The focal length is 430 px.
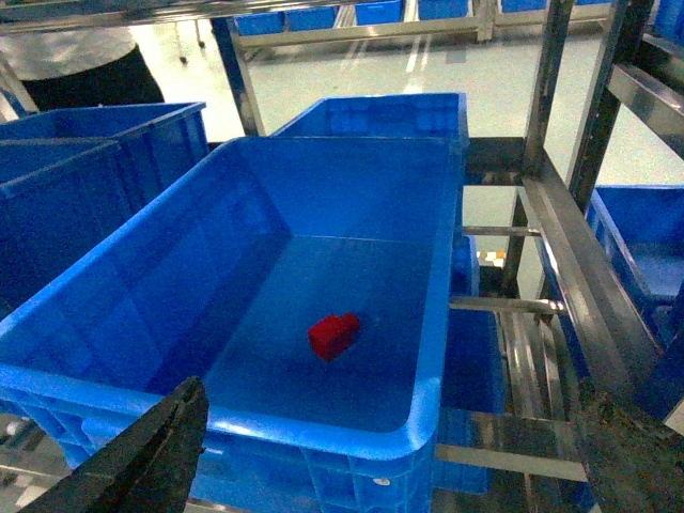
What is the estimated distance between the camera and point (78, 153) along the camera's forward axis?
0.750 m

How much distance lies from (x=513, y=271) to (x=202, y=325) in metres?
0.869

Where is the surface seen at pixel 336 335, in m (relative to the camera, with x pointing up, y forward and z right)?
(-0.077, 0.471, -0.014)

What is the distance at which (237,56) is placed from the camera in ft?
3.047

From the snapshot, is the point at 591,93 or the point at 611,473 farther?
the point at 591,93

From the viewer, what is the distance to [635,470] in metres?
0.080

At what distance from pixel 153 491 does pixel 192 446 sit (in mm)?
14

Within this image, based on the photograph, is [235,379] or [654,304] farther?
[654,304]

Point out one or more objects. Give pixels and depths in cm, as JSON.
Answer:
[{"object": "box", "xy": [426, 352], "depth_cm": 26.0}]

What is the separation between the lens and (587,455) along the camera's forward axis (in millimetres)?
96

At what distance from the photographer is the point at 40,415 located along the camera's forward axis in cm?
30.5

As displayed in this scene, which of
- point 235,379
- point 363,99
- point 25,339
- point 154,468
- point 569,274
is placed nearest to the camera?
point 154,468

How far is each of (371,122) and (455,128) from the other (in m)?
0.191

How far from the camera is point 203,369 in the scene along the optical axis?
1.650 ft

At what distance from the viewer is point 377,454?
210 millimetres

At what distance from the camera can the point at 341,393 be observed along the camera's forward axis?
446 mm

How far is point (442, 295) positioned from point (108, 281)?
0.996ft

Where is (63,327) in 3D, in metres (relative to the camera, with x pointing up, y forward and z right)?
(-0.051, 0.352, -0.236)
